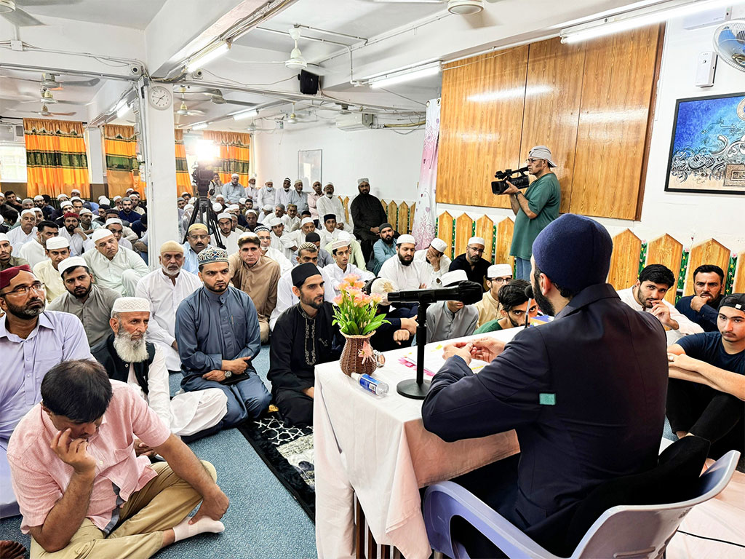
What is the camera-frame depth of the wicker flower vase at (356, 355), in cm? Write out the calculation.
Edges: (358, 335), (359, 374)
Real size across the line of sight: about 15.1 cm
Size in pixels = sqrt((359 - 358)^2 + (374 - 335)^2) = 39 px
Focal length: about 480 px
Depth = focal length * real size / size in pixels = 480 * 15.1 / 39 = 185.8 cm
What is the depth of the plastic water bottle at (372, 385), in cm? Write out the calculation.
Edges: (351, 374), (388, 392)
Real size across the line of sight: about 14.5 cm
Size in pixels = sqrt((388 - 351)^2 + (392 - 374)^2) = 41 px
Depth = focal length * real size / size in pixels = 480 * 14.5 / 41 = 169.8 cm
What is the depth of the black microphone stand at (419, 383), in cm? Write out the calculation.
Edges: (427, 304), (402, 396)
Real size across the line of sight: about 34.6 cm
Size in pixels = sqrt((427 - 402)^2 + (396 - 304)^2) = 95 px
Depth = focal length * real size / size in pixels = 480 * 34.6 / 95 = 174.8 cm
